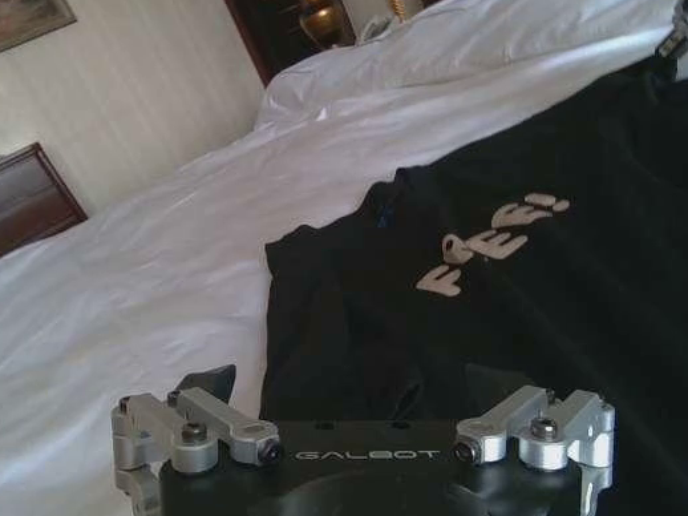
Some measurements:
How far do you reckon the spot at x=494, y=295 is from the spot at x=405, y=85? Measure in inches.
That's roughly 34.3 inches.
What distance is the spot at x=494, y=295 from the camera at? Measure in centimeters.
Around 37.3 centimeters.
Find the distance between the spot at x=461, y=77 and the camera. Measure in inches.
Somewhere near 40.1 inches.
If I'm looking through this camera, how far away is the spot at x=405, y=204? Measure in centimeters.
Roughly 57.8 centimeters.
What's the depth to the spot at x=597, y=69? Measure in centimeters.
Somewhere near 72.5 centimeters.
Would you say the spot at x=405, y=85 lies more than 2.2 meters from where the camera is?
No.
